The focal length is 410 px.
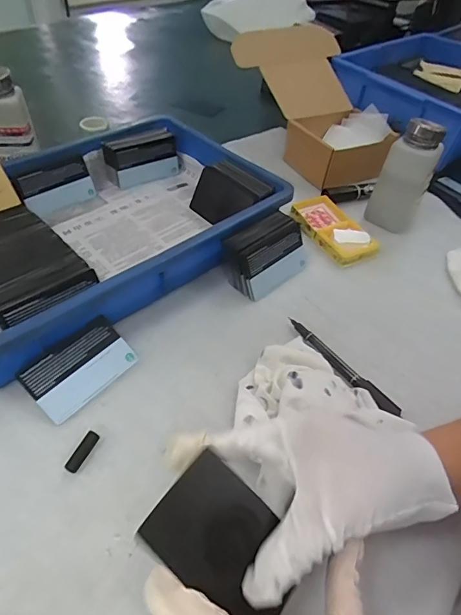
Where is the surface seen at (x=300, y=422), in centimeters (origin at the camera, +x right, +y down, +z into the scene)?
(4.0, 6.7, 23.8)

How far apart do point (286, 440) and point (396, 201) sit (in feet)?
1.268

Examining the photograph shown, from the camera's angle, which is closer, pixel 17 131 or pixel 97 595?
pixel 97 595

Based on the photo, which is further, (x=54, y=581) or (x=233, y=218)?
(x=233, y=218)

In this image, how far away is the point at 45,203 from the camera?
50.0cm

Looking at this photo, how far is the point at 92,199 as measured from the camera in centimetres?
52.1

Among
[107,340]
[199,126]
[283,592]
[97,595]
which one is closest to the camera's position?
[283,592]

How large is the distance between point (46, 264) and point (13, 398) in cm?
11.8

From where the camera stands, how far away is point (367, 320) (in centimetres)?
42.5

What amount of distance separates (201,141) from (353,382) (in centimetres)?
34.9

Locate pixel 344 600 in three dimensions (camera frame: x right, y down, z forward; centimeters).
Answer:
(5.7, 14.7, 20.8)

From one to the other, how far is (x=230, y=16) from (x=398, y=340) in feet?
2.755

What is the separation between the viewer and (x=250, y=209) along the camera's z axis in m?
0.428

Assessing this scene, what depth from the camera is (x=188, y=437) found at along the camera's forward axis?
0.815ft

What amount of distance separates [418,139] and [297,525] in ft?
1.367

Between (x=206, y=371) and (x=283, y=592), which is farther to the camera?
(x=206, y=371)

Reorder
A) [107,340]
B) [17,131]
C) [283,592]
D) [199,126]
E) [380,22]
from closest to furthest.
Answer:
[283,592], [107,340], [17,131], [199,126], [380,22]

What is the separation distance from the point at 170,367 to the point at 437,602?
25.2cm

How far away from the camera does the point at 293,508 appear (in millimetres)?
216

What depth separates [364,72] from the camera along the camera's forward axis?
61.2 cm

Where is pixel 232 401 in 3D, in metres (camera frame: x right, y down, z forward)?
(0.002, 0.080, 0.352)

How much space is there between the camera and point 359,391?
346mm

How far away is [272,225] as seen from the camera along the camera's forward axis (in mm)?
431
